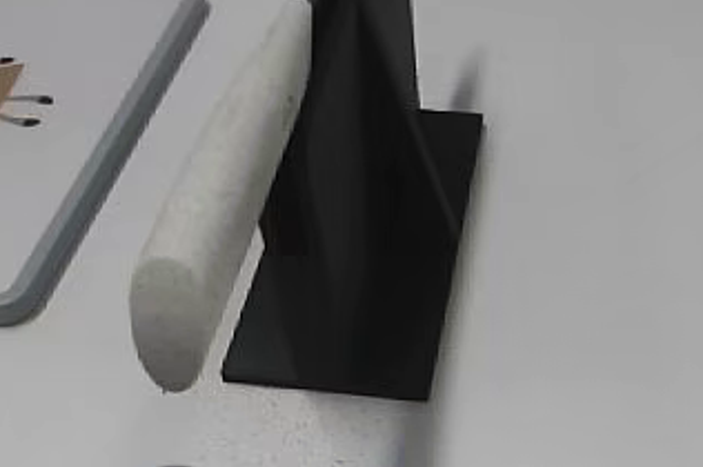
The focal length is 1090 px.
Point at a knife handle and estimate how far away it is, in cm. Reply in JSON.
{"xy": [187, 272], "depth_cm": 24.9}
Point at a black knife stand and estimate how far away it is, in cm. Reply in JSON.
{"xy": [365, 216], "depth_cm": 39.7}
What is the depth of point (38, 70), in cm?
51.5
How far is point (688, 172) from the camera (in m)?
0.476
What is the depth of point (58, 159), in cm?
47.8
